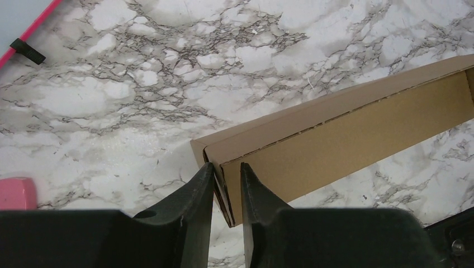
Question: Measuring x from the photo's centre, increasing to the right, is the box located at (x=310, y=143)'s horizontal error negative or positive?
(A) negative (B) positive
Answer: (B) positive

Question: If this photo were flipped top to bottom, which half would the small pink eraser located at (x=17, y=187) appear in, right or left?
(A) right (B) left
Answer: (B) left

